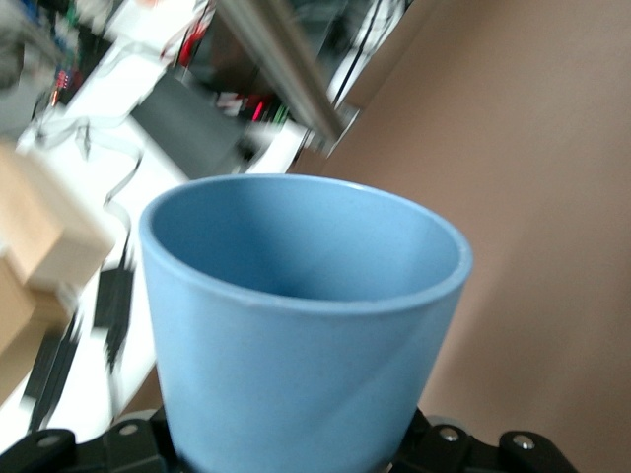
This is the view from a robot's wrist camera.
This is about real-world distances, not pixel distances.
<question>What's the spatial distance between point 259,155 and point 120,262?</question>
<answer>278 mm</answer>
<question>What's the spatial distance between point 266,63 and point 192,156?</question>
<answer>208 mm</answer>
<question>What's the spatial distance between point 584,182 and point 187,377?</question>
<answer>456 mm</answer>
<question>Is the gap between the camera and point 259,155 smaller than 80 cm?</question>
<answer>yes</answer>
